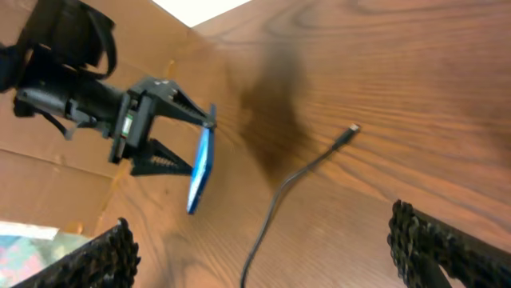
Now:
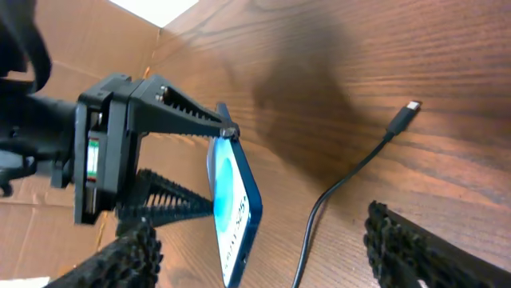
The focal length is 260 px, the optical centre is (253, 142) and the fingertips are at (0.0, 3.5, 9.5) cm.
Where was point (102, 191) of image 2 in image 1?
[128, 145]
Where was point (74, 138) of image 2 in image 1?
[119, 112]
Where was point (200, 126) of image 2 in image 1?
[192, 118]
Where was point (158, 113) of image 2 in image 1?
[169, 106]
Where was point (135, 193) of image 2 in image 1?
[145, 151]
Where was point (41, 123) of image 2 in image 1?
[103, 99]
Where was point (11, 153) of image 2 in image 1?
[84, 113]
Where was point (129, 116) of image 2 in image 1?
[152, 105]
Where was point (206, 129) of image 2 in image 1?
[195, 120]
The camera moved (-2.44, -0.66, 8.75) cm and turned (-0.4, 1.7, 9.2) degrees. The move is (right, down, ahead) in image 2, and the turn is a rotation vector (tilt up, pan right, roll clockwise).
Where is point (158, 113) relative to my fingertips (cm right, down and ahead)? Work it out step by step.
Match in image 1: (169, 106)
Lens distortion: small
With the camera's turn undone = (169, 106) rotated by (0.4, -1.7, -9.2) degrees = (155, 118)
Shift in y = 118 - 113 = 5 px, too small to triangulate
Estimated depth: about 15.9 cm
Right of the camera = (x - centre x) * depth / focal length = (158 - 253) * 15.9 / 260 = -5.8 cm
Down from the camera = (y - centre y) * depth / focal length = (113 - 142) * 15.9 / 260 = -1.8 cm
From the fingertips = (right, down, depth) - fingertips = (-5.8, -1.8, 15.9) - (0.0, 3.5, 9.5) = (-5.8, -5.3, 6.4) cm
Between the fingers? no
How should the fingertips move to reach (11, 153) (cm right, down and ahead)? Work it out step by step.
Match in image 1: (84, 113)
Lens distortion: small
With the camera's turn undone = (84, 113) rotated by (0.4, -1.7, -9.2) degrees = (70, 139)
Shift in x = 70 - 11 = 59 px
Pixels from centre = 70 - 253 = -183 px
Depth = (focal length * move right - pixels from centre * move ahead) / shift = (260 * (-2.44) - (-183) * 8.75) / 59 = (-634.4 - (-1601.25)) / 59 = 966.85 / 59 = 16.4 cm
Right of the camera = (x - centre x) * depth / focal length = (11 - 253) * 16.4 / 260 = -15.3 cm
Down from the camera = (y - centre y) * depth / focal length = (153 - 142) * 16.4 / 260 = 0.7 cm
From the fingertips = (right, down, depth) - fingertips = (-15.3, 0.7, 16.4) - (0.0, 3.5, 9.5) = (-15.3, -2.8, 6.9) cm
Between the fingers? no
